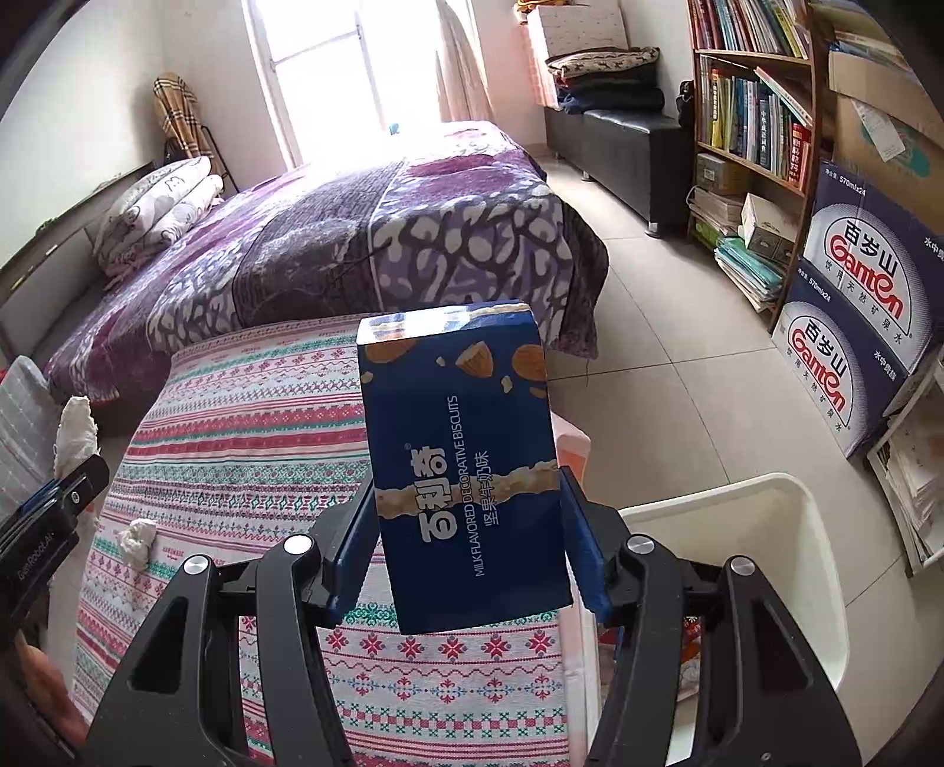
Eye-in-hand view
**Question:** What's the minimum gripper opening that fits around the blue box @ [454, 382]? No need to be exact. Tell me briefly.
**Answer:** Width-wise, the blue box @ [454, 382] comes in at 52 mm.

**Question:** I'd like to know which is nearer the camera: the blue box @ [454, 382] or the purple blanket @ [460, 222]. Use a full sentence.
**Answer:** Of the blue box @ [454, 382] and the purple blanket @ [460, 222], the lower depth value goes to the blue box.

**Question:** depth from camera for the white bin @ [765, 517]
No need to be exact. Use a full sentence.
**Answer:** In this image, the depth of the white bin @ [765, 517] is roughly 242 mm.

